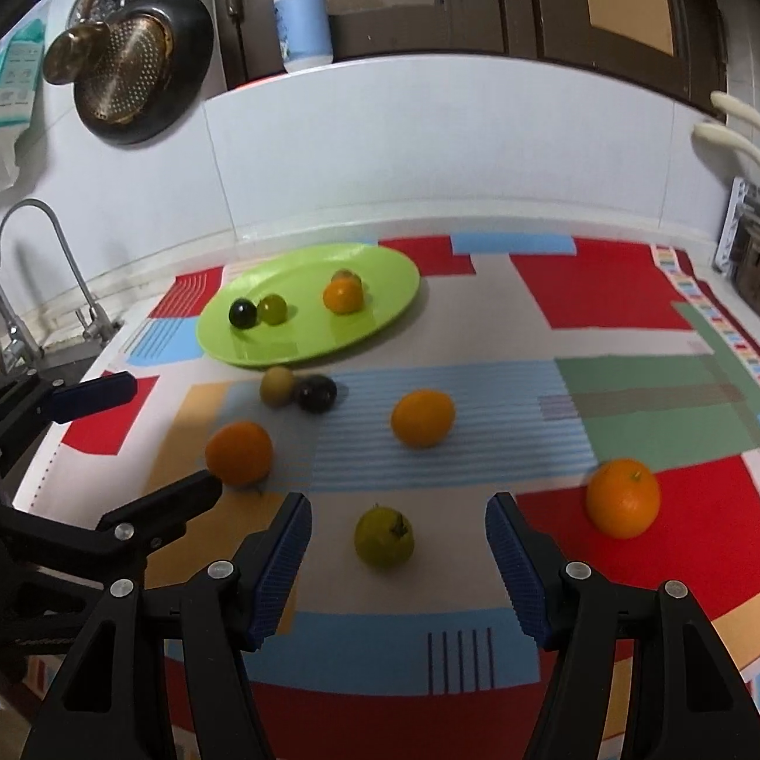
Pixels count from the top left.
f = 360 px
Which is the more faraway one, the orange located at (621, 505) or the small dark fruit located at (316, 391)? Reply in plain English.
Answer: The small dark fruit lies farther out.
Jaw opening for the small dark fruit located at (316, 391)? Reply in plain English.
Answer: Maybe 0.027 m.
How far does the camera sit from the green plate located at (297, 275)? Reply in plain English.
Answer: Depth: 0.369 m.
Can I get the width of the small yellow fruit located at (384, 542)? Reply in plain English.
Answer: roughly 0.026 m
